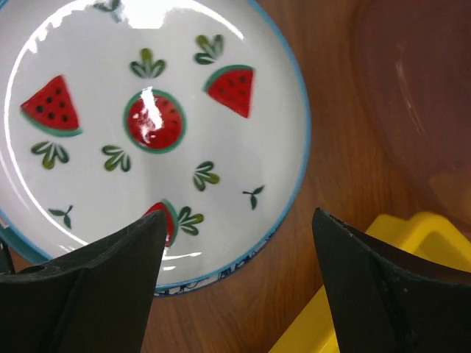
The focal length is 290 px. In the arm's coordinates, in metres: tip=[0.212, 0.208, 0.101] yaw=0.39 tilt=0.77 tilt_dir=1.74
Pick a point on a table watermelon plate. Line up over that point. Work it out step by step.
Table watermelon plate: pixel (144, 106)
Where the gripper would land: (222, 196)
Gap right in the image ≈ -0.051 m
Gap up in the image ≈ 0.061 m
Image right, in the arm's axes = (cos(yaw), sin(yaw)) = (cos(0.39), sin(0.39)) = (0.925, 0.380)
Image up, in the arm's axes = (-sin(yaw), cos(yaw)) = (-0.380, 0.925)
Move = gap right · image right + gap up · image up = -0.051 · (0.925, 0.380) + 0.061 · (-0.380, 0.925) = (-0.070, 0.037) m
New position = tip + move = (0.212, 0.208) + (-0.070, 0.037) = (0.142, 0.245) m
Length of the move = √((-0.070)² + 0.037²) = 0.079 m
Lined up to begin with (within 0.02 m)? 0.079 ≥ 0.02, so no
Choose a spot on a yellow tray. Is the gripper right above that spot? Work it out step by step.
Yellow tray: pixel (427, 235)
Where the gripper would land: (222, 196)
Gap right in the image ≈ 0.165 m
Gap up in the image ≈ -0.036 m
Image right, in the arm's axes = (cos(yaw), sin(yaw)) = (cos(0.39), sin(0.39)) = (0.925, 0.380)
Image up, in the arm's axes = (-sin(yaw), cos(yaw)) = (-0.380, 0.925)
Move = gap right · image right + gap up · image up = 0.165 · (0.925, 0.380) + (-0.036) · (-0.380, 0.925) = (0.166, 0.029) m
New position = tip + move = (0.212, 0.208) + (0.166, 0.029) = (0.378, 0.237) m
Length of the move = √(0.166² + 0.029²) = 0.169 m
Lined up (within 0.02 m)? 0.169 ≥ 0.02, so no
